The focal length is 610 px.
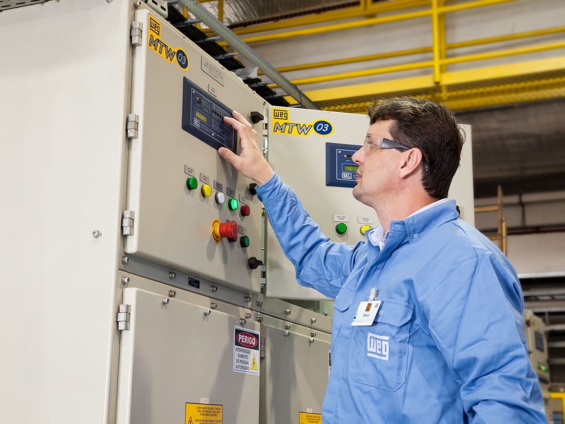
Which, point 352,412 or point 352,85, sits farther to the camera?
point 352,85

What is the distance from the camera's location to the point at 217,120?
89.7 inches

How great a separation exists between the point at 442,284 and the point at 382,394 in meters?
0.33

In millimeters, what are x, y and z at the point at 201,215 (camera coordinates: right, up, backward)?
(-283, -11, -2116)

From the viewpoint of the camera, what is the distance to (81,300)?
1710 millimetres

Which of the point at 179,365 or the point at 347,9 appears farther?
the point at 347,9

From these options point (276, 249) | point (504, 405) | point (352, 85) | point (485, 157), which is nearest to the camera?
point (504, 405)

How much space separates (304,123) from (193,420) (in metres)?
1.44

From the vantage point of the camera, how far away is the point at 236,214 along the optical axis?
2.39 metres

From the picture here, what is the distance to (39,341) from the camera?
1.72 meters

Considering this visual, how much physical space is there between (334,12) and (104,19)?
345 centimetres

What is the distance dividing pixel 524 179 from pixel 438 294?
20.1 feet

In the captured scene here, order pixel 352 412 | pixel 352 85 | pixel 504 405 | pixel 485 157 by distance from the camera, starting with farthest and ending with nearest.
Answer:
1. pixel 485 157
2. pixel 352 85
3. pixel 352 412
4. pixel 504 405

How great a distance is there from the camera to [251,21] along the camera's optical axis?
17.4ft

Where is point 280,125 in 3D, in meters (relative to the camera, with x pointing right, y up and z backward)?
(-0.01, 0.40, -2.77)

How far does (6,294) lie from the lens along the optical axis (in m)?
1.80

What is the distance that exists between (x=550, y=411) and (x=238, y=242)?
5385 millimetres

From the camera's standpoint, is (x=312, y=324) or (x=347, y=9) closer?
(x=312, y=324)

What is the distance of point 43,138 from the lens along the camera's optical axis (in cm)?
189

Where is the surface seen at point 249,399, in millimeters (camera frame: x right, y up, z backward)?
(-124, -712, -2307)

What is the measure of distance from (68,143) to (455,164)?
4.00 feet

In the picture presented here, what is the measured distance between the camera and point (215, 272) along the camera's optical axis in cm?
218

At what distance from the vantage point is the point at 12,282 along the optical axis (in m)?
1.80
